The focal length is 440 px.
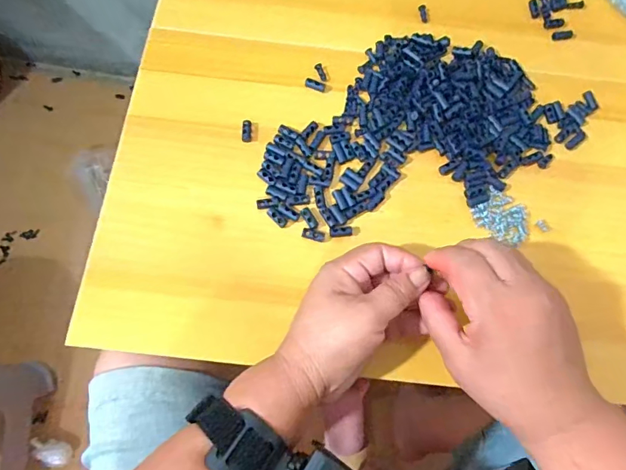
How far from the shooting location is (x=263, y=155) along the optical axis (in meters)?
0.375

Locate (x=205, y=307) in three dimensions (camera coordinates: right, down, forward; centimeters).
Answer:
(-8.2, 5.6, 34.0)

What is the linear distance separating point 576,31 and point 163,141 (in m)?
0.404

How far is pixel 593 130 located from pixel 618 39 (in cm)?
11.3

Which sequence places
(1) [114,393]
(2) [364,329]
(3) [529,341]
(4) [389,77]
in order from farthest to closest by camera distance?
1. (4) [389,77]
2. (1) [114,393]
3. (2) [364,329]
4. (3) [529,341]

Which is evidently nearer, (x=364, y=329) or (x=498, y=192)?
(x=364, y=329)

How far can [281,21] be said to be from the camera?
42.0 centimetres

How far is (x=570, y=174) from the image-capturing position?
386 mm

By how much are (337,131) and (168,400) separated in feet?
0.850

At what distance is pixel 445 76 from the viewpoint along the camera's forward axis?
1.296 ft

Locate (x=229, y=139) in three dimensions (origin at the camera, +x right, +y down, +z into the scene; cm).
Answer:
(-7.2, -8.2, 38.2)

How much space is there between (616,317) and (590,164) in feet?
0.437

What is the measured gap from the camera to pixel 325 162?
37.4cm

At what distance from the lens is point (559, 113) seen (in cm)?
39.8

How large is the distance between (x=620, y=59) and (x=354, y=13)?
259 mm

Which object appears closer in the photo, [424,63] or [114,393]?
[114,393]

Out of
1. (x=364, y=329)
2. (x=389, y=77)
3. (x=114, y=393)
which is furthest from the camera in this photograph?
(x=389, y=77)

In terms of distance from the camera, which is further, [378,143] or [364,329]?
[378,143]

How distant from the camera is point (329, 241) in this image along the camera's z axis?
0.355 meters

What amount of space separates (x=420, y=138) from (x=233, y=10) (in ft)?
0.710

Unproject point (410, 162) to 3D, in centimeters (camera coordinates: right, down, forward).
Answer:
(8.4, -6.2, 38.0)

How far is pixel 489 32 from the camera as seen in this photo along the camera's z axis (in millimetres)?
428

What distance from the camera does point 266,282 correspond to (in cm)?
34.4
